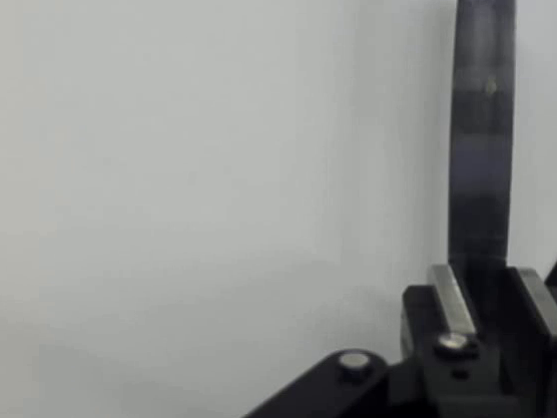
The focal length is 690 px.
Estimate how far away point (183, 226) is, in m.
0.196
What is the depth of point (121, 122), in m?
0.190
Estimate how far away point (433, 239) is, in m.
0.195
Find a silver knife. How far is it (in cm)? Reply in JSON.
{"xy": [483, 109], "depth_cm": 16.4}
